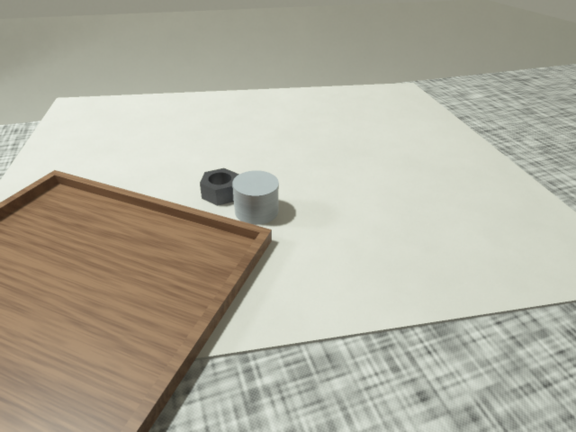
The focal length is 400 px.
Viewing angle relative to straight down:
52°
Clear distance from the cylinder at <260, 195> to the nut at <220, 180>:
0.4 cm
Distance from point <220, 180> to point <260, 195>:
6.9 cm
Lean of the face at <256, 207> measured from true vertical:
0°
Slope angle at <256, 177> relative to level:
0°
